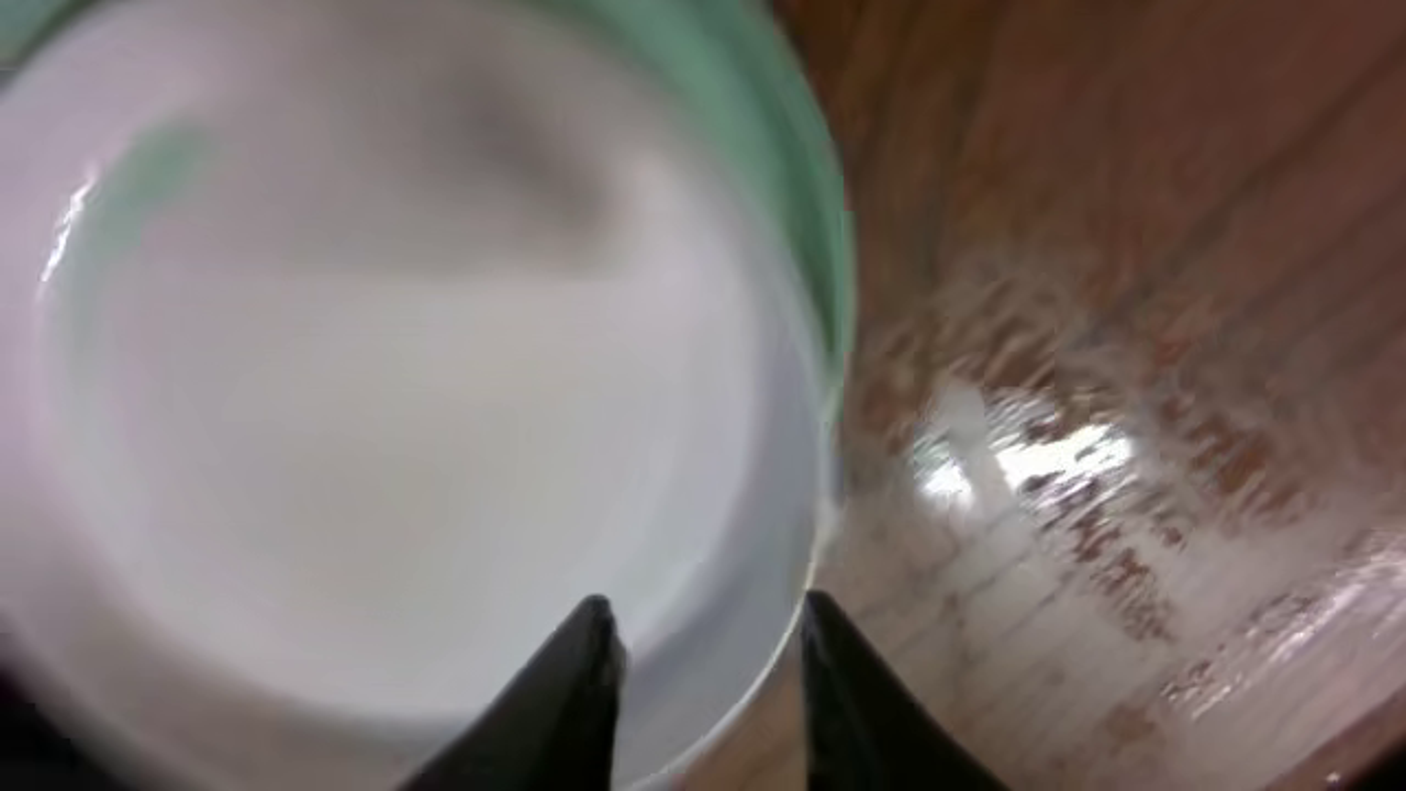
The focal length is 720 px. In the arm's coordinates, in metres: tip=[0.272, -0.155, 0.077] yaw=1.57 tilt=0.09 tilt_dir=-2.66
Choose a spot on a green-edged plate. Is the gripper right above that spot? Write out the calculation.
Green-edged plate: at (802, 163)
Where the gripper would land: (711, 429)
Offset right in the image ≈ 0.018 m
Offset up in the image ≈ 0.059 m
Image right, in the arm's axes = (cos(yaw), sin(yaw)) = (cos(1.57), sin(1.57)) = (0.001, 1.000)
Image up, in the arm's axes = (-sin(yaw), cos(yaw)) = (-1.000, 0.001)
Move = offset right × image right + offset up × image up = 0.018 × (0.001, 1.000) + 0.059 × (-1.000, 0.001) = (-0.059, 0.018) m
Goal = tip + move = (0.272, -0.155) + (-0.059, 0.018) = (0.213, -0.137) m
Length of the move = √((-0.059)² + 0.018²) = 0.062 m
Lined up (within 0.02 m)? 0.062 ≥ 0.02, so no
